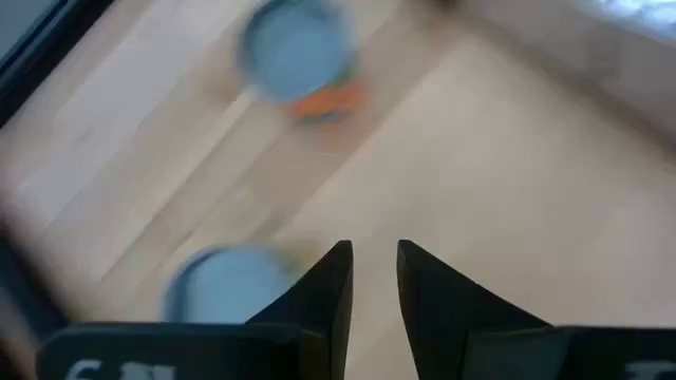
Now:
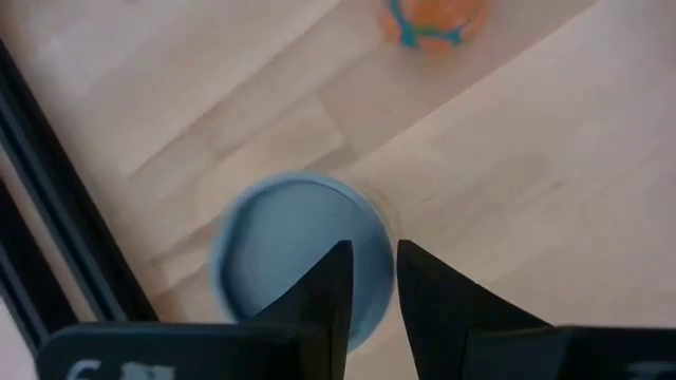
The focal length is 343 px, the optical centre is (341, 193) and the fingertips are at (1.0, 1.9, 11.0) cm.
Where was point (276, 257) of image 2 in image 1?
[218, 315]
